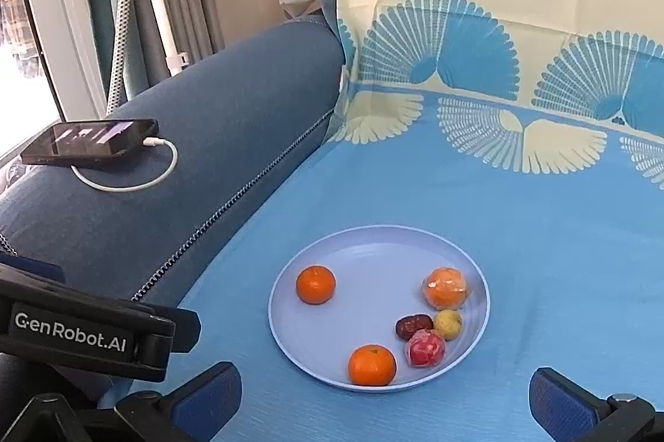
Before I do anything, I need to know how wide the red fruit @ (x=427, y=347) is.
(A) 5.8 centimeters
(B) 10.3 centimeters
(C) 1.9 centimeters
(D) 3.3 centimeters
D
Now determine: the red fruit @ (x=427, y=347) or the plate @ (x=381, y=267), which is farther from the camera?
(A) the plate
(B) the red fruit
A
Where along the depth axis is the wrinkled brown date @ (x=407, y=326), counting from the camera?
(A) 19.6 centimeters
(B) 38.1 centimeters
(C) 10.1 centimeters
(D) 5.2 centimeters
B
